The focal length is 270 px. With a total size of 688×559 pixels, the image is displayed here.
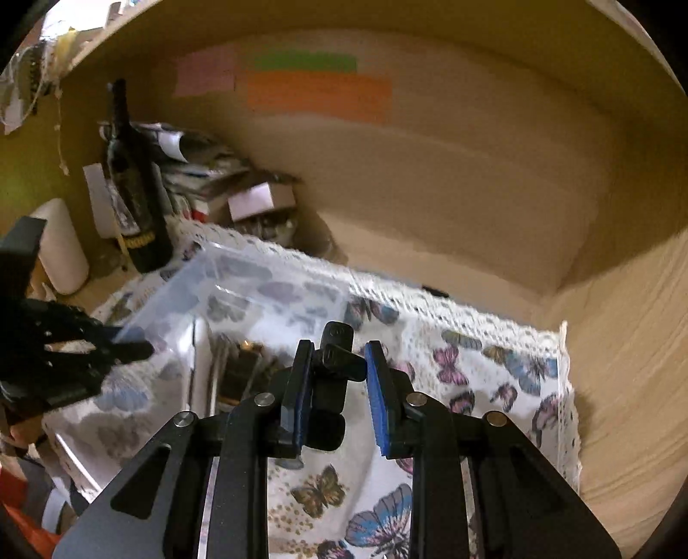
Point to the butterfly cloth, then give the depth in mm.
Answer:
(495, 374), 261 mm

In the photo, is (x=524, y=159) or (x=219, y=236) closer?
(x=524, y=159)

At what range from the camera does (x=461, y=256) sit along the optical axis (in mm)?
347

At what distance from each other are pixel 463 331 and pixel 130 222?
46.0 centimetres

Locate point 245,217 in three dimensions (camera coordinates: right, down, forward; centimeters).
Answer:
(-12.7, -9.4, 34.4)

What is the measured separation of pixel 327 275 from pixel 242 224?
14.1 cm

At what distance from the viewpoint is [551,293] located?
310mm

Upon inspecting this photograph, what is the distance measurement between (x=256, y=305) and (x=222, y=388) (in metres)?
0.120

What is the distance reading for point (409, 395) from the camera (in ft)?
0.259

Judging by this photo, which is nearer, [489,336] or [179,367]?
[179,367]

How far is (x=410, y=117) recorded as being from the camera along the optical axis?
0.263 meters

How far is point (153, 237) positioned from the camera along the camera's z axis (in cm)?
31.0

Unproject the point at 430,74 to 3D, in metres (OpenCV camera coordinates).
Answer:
(0.107, -0.242, 0.218)

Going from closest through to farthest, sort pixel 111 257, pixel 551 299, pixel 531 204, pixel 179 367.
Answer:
pixel 179 367
pixel 531 204
pixel 551 299
pixel 111 257

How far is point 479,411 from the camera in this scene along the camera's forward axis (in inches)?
8.88

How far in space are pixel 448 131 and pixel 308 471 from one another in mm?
376

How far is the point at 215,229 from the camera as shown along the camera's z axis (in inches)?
13.13

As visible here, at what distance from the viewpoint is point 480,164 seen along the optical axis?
0.866 feet
